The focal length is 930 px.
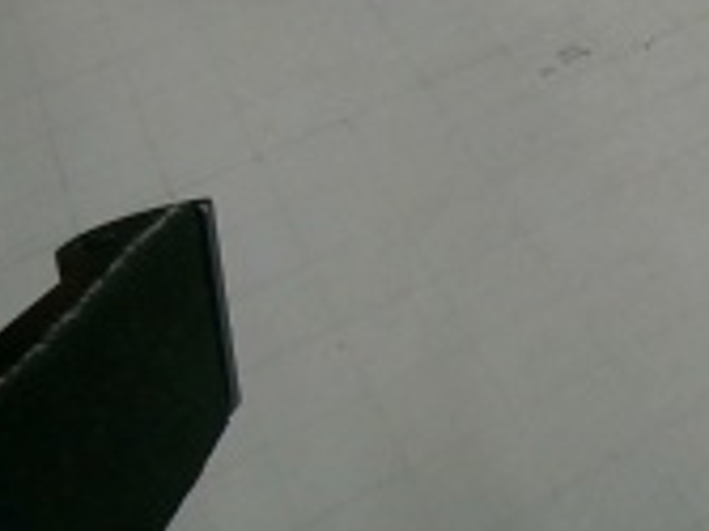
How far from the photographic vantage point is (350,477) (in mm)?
195

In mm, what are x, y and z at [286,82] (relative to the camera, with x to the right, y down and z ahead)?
(-18, -51, 265)

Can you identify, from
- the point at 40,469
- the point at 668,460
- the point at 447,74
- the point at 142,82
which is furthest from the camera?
the point at 142,82

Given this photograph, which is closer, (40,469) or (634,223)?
(40,469)

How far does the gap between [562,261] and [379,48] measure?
0.091 m

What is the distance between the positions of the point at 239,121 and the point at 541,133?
82 millimetres

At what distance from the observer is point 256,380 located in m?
0.213

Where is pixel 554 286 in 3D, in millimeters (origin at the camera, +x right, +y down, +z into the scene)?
(45, 5, 207)

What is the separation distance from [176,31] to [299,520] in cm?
15.8

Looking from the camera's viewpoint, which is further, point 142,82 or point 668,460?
point 142,82

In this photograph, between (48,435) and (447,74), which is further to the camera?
(447,74)

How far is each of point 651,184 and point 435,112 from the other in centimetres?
6.2

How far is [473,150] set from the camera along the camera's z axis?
0.235 meters

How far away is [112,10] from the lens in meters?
0.300

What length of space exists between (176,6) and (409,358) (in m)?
0.148

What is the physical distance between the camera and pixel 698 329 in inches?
7.55

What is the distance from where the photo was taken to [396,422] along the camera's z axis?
0.199 metres

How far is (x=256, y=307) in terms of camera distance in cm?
22.4

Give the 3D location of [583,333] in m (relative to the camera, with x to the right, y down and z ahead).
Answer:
(0.050, 0.015, 0.199)

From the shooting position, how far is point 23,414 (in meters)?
0.073

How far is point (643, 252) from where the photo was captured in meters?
0.206

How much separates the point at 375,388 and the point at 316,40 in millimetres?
115

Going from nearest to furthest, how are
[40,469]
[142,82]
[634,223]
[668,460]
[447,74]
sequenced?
1. [40,469]
2. [668,460]
3. [634,223]
4. [447,74]
5. [142,82]
